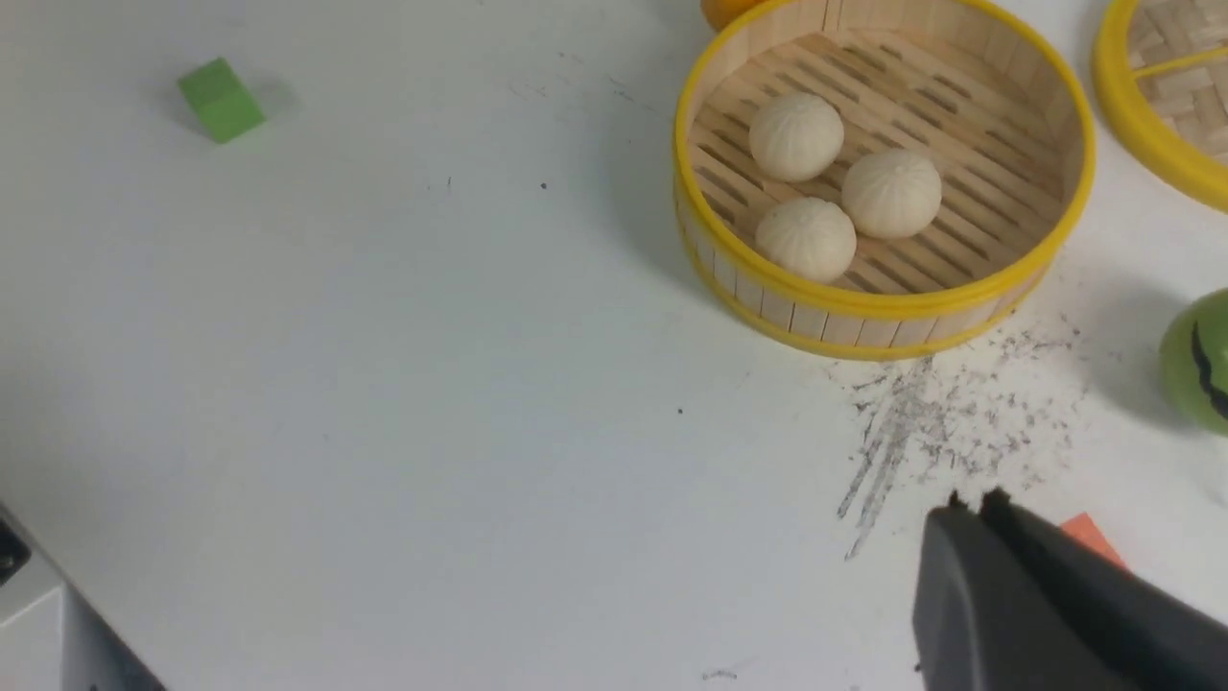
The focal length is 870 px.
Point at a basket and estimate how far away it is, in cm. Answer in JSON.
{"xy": [944, 83], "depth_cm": 52.6}
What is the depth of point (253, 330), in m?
0.538
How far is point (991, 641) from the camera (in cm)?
8.4
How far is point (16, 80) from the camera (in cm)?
65.8
